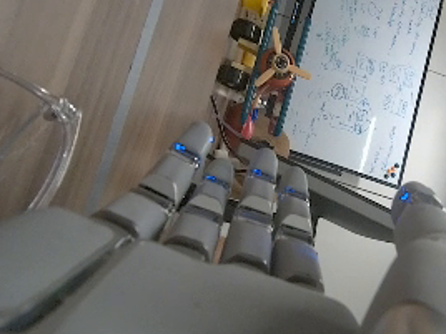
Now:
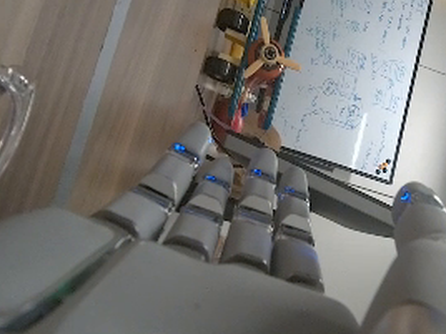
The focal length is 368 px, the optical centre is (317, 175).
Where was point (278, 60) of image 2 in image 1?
[289, 69]
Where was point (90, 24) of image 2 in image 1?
[121, 48]
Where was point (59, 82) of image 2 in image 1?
[93, 102]
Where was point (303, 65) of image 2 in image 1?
[313, 71]
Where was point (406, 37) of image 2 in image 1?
[416, 42]
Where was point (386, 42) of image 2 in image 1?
[395, 47]
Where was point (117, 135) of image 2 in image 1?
[140, 147]
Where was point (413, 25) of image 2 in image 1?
[422, 31]
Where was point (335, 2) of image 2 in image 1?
[345, 8]
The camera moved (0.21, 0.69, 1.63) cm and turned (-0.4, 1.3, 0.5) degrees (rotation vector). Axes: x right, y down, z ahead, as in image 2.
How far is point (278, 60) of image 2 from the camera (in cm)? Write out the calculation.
Same point in image 1: (289, 69)
Lens distortion: small, but non-square pixels can throw off triangulation
Depth by eye ≈ 70.9 cm
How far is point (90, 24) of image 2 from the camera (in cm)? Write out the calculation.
Same point in image 1: (121, 48)
Lens distortion: small, but non-square pixels can throw off triangulation
Depth by eye ≈ 21.8 cm
